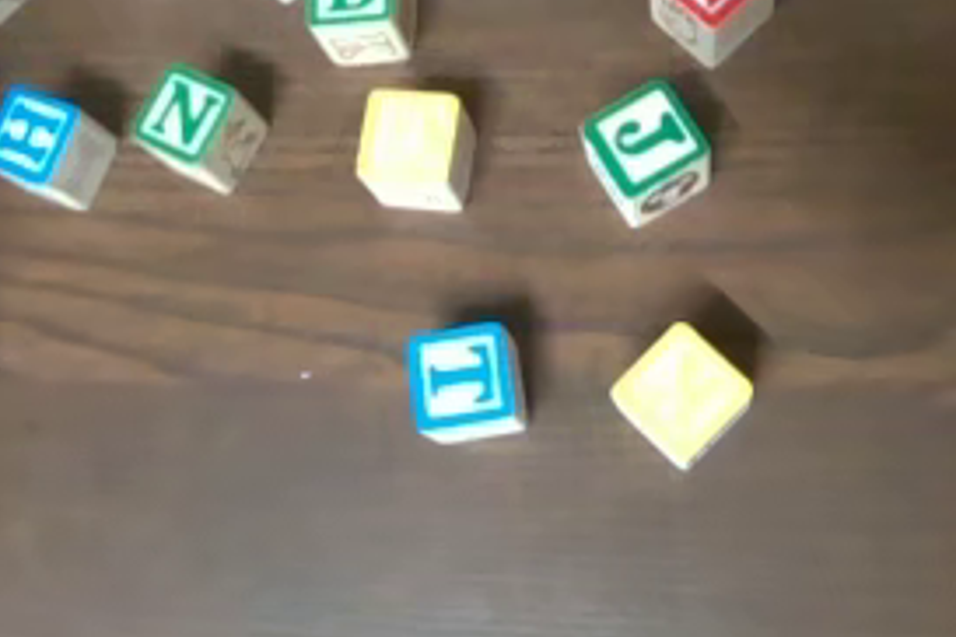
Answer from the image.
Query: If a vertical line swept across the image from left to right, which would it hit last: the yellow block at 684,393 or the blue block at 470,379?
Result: the yellow block
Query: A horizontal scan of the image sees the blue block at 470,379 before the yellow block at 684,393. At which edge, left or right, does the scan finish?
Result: right
